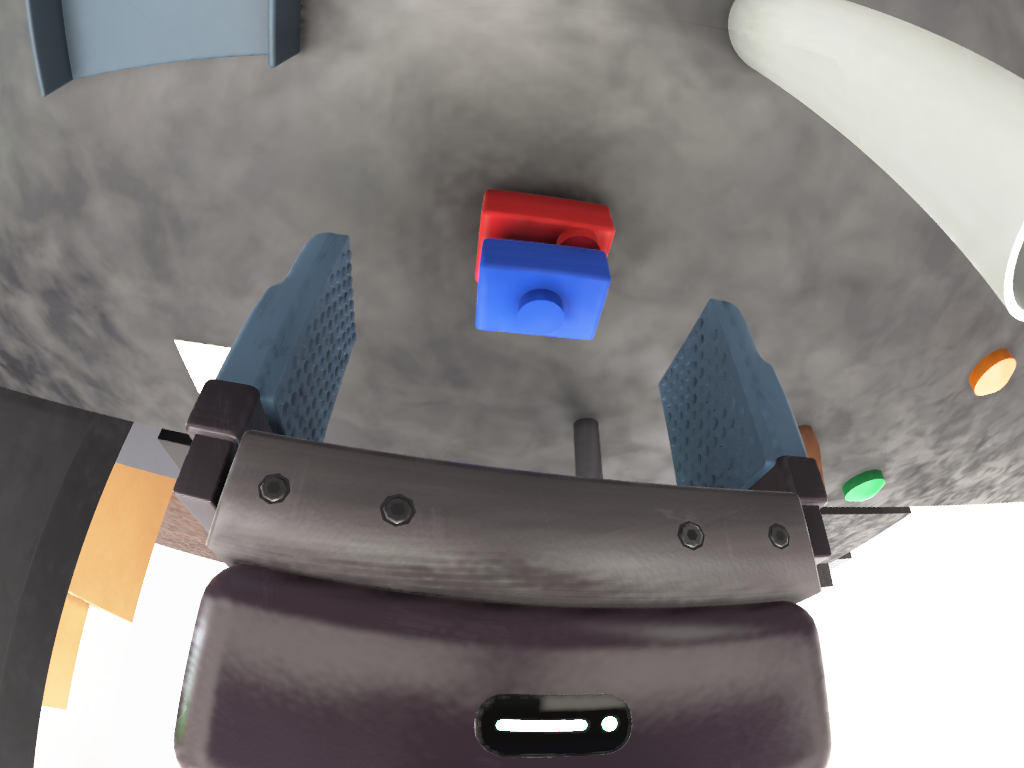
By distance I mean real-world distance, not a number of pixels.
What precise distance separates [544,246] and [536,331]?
0.100 ft

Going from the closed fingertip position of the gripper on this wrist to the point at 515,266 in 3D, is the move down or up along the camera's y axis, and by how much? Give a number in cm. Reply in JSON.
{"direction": "up", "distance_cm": 2.0}

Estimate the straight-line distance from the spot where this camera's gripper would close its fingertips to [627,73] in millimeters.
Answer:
96

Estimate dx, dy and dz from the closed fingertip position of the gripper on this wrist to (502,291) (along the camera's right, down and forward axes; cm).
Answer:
(-0.7, -1.3, 3.2)

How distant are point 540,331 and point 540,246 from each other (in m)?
0.030

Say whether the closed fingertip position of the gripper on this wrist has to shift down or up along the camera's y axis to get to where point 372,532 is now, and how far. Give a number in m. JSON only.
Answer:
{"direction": "down", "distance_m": 0.038}

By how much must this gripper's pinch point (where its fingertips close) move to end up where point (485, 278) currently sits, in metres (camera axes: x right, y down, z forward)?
(-0.012, -0.017, 0.028)

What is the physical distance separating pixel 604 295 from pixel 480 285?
43 mm

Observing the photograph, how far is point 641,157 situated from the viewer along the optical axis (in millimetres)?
163

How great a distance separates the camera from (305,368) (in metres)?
0.092

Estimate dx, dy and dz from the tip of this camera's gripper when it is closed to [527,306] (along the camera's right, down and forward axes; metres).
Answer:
(0.002, -0.007, 0.029)

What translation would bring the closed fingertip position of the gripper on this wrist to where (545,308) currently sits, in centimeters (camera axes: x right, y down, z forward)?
(0.8, -0.7, 3.0)

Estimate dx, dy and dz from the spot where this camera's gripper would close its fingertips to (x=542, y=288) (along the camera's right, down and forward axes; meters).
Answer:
(0.007, -0.014, 0.031)

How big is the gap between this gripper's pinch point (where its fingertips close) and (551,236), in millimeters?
56

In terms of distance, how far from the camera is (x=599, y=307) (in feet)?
0.546

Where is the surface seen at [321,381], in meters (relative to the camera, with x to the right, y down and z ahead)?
(-0.044, -0.001, 0.105)

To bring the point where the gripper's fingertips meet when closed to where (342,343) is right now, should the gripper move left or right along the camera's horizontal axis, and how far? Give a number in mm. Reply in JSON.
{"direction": "left", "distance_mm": 49}

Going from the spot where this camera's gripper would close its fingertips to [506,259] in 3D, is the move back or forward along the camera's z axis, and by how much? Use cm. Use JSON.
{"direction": "forward", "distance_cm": 2.7}

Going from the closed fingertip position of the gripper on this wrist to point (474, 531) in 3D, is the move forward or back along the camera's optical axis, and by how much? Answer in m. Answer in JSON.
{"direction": "back", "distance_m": 0.068}

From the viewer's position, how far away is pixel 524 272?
0.156m
